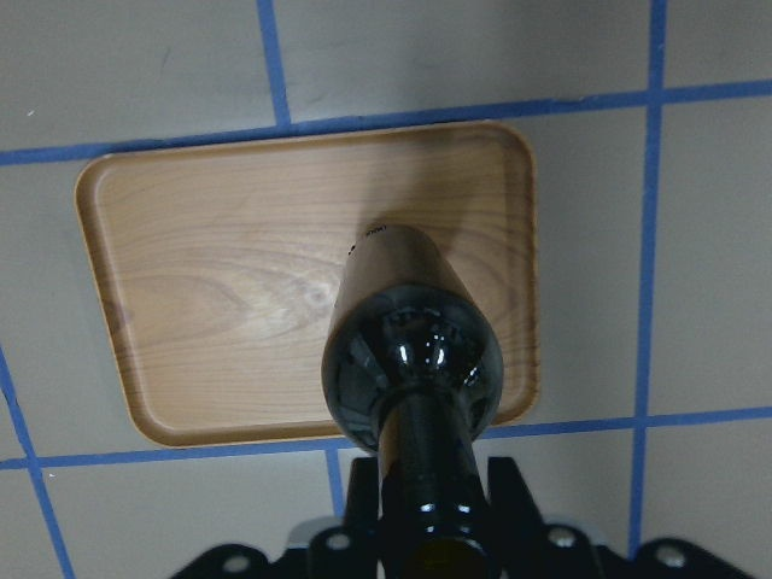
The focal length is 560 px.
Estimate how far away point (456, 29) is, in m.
0.350
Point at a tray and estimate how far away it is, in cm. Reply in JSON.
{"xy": [218, 244], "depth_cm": 39.1}
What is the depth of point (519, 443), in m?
0.437
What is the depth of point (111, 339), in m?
0.411
